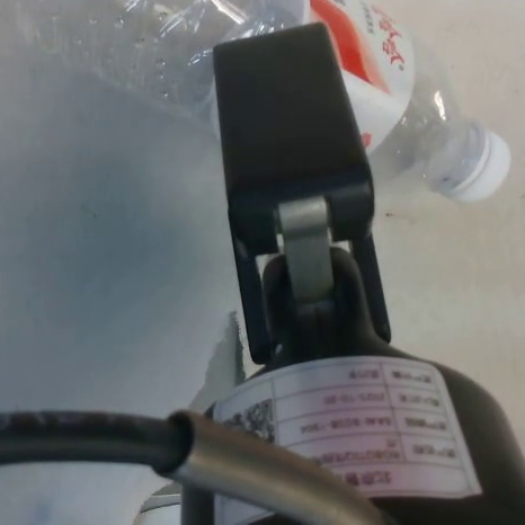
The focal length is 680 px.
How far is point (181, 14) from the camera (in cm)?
21.5
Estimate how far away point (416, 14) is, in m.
0.285
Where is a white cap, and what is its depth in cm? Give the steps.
Pixel: (489, 172)
Edges: (463, 201), (504, 140)
Size in pixels = √((504 - 463)² + (201 - 140)²) = 73 px
Physical size ≈ 3.0 cm
Distance = focal length × physical size / size in pixels = 680 × 3.0 / 73 = 27.9 cm
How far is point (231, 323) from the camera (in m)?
0.399
